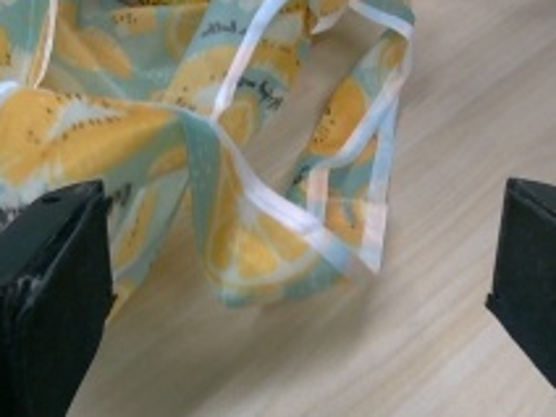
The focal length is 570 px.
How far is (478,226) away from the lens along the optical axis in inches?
9.06

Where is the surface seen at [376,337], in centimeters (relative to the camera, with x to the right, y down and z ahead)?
(3.4, 4.4, 20.1)

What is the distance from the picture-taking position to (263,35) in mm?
202

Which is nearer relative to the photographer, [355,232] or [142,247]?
[142,247]

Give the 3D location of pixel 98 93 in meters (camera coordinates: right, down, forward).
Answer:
(-0.075, -0.048, 0.230)

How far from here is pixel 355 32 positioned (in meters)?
0.294

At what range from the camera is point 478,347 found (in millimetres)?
202

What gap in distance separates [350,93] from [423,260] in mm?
82

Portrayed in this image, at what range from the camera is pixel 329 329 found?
0.657ft

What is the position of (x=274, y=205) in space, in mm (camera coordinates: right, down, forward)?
(-1, -1, 161)

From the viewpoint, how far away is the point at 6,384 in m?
0.067

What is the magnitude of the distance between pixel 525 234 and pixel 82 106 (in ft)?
0.337

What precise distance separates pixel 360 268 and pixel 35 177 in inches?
3.69

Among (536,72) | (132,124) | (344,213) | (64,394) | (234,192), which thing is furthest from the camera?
(536,72)

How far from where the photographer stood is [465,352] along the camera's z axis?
20.1cm

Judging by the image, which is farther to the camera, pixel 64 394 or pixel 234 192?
pixel 234 192

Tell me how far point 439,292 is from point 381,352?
3.3cm

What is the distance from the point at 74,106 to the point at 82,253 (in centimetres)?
6.4

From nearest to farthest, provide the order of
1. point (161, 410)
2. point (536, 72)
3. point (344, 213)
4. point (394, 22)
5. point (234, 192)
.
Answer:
point (234, 192), point (161, 410), point (344, 213), point (394, 22), point (536, 72)

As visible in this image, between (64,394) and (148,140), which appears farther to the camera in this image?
(148,140)

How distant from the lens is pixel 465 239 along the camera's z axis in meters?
0.226

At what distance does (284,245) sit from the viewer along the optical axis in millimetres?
158

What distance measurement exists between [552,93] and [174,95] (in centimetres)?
19.2
